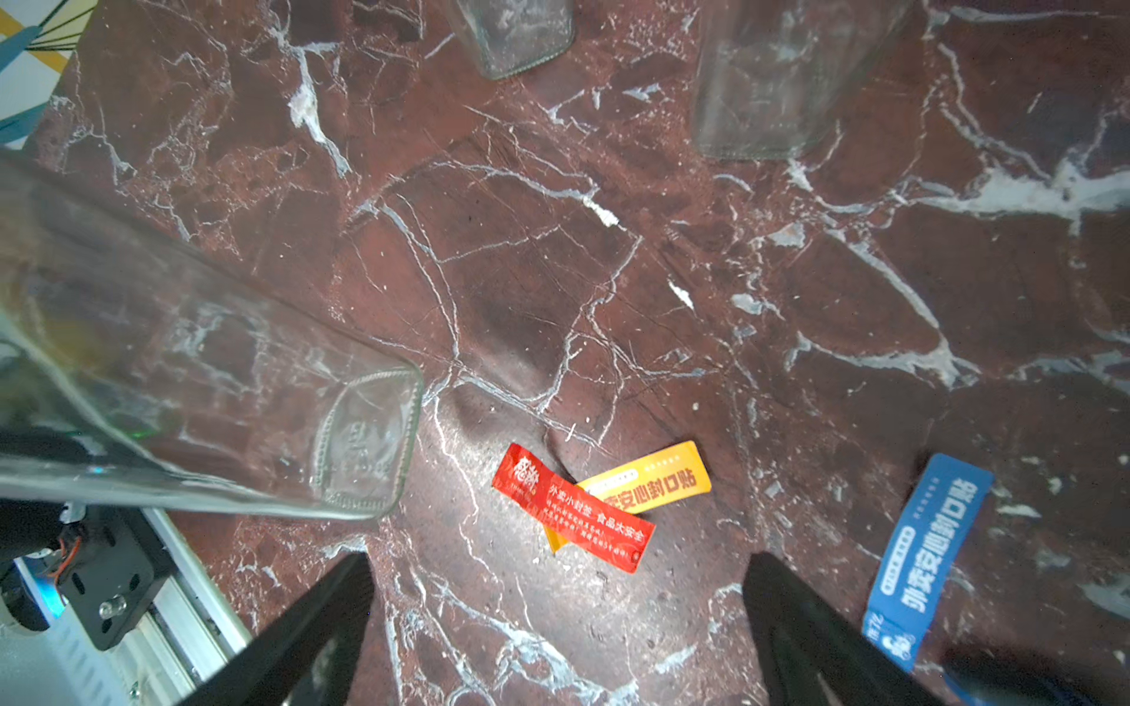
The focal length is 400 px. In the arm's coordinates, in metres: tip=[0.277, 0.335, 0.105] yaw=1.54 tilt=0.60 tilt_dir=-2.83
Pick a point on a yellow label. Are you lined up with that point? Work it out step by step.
Yellow label: pixel (665, 476)
Going straight down, the gripper lands at: (602, 483)
Error right in the image ≈ 0.029 m
Error up in the image ≈ 0.005 m
Image right, in the arm's axes = (cos(yaw), sin(yaw)) = (cos(1.54), sin(1.54)) = (0.031, 1.000)
Image up, in the arm's axes = (-sin(yaw), cos(yaw)) = (-1.000, 0.031)
Move = error right × image right + error up × image up = 0.029 × (0.031, 1.000) + 0.005 × (-1.000, 0.031) = (-0.004, 0.029) m
Target = tip + move = (0.277, 0.335) + (-0.004, 0.029) = (0.273, 0.364) m
Distance to move = √((-0.004)² + 0.029²) = 0.029 m
Lined up (within 0.02 m)? 0.029 ≥ 0.02, so no
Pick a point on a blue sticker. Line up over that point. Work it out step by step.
Blue sticker: pixel (943, 506)
Going straight down, the gripper lands at: (602, 483)
Error right in the image ≈ 0.131 m
Error up in the image ≈ 0.001 m
Image right, in the arm's axes = (cos(yaw), sin(yaw)) = (cos(1.54), sin(1.54)) = (0.031, 1.000)
Image up, in the arm's axes = (-sin(yaw), cos(yaw)) = (-1.000, 0.031)
Move = error right × image right + error up × image up = 0.131 × (0.031, 1.000) + 0.001 × (-1.000, 0.031) = (0.003, 0.131) m
Target = tip + move = (0.277, 0.335) + (0.003, 0.131) = (0.280, 0.466) m
Distance to move = √(0.003² + 0.131²) = 0.131 m
Lined up before moving (within 0.02 m)? 0.131 ≥ 0.02, so no
